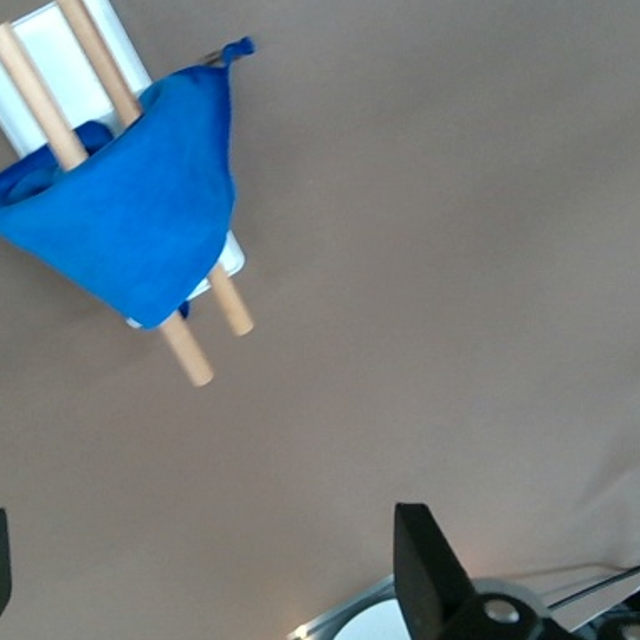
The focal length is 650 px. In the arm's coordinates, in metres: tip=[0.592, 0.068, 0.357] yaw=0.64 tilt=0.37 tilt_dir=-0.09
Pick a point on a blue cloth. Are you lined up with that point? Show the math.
Blue cloth: pixel (133, 222)
Where the gripper would land: (115, 259)
Offset right in the picture ≈ 0.012 m
Offset up in the picture ≈ 0.020 m
Picture right, in the arm's axes = (cos(yaw), sin(yaw)) = (cos(0.64), sin(0.64)) = (0.802, 0.597)
Picture up, in the arm's axes = (-sin(yaw), cos(yaw)) = (-0.597, 0.802)
Move = offset right · picture right + offset up · picture up = 0.012 · (0.802, 0.597) + 0.020 · (-0.597, 0.802) = (-0.002, 0.023) m
New position = tip + move = (0.592, 0.068) + (-0.002, 0.023) = (0.590, 0.091) m
Distance to move = √((-0.002)² + 0.023²) = 0.023 m
Lined up (within 0.02 m)? 0.023 ≥ 0.02, so no
